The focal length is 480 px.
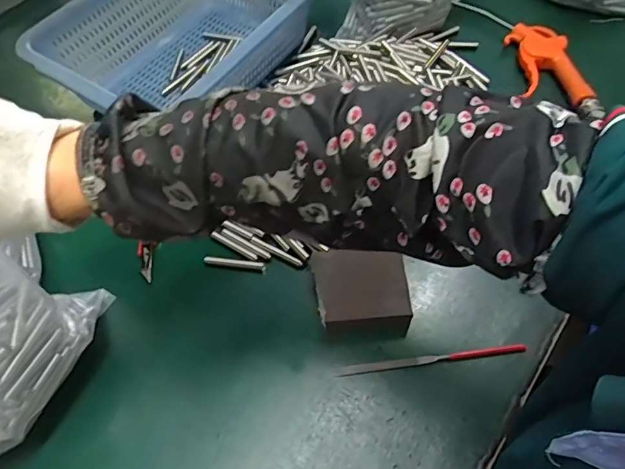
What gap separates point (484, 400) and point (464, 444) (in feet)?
0.129

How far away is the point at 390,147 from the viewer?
0.233 metres

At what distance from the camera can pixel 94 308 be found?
0.433 m

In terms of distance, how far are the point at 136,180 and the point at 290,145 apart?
8.1 cm

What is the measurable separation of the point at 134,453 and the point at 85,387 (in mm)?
76

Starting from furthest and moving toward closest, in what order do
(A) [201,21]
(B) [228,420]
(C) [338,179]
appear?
(A) [201,21]
(B) [228,420]
(C) [338,179]

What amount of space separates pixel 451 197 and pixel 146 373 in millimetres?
321

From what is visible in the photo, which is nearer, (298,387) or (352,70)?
(298,387)

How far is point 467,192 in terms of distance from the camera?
0.721 ft

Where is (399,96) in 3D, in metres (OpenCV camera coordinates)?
(0.045, -0.071, 0.245)

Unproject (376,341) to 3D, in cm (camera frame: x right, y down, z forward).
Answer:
(5.5, 9.3, 41.2)

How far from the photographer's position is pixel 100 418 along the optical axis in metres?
0.398

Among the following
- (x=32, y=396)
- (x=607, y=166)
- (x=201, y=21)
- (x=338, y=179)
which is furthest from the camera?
(x=201, y=21)

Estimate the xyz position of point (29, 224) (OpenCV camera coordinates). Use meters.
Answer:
(-0.150, -0.005, 0.253)

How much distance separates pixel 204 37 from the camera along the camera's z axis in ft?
2.145

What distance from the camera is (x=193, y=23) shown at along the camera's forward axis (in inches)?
26.02

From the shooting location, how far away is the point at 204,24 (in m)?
0.666

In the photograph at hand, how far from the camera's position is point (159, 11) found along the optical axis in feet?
2.092

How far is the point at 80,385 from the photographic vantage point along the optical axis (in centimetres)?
41.5

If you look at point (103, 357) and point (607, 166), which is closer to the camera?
point (607, 166)

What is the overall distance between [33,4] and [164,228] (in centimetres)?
79.0

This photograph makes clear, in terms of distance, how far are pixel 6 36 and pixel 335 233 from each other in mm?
821

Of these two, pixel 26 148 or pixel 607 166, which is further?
pixel 26 148
